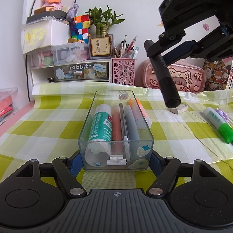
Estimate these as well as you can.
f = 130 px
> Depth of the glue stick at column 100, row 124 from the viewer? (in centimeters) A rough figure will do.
17 cm
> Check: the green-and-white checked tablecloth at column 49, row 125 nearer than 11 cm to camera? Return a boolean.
false
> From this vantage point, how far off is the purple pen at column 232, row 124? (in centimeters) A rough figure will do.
21 cm
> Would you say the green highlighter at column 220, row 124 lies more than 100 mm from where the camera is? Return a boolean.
true
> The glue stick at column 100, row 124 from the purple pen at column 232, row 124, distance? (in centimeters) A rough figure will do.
28 cm
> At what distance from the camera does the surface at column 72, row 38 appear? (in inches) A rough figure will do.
12 in
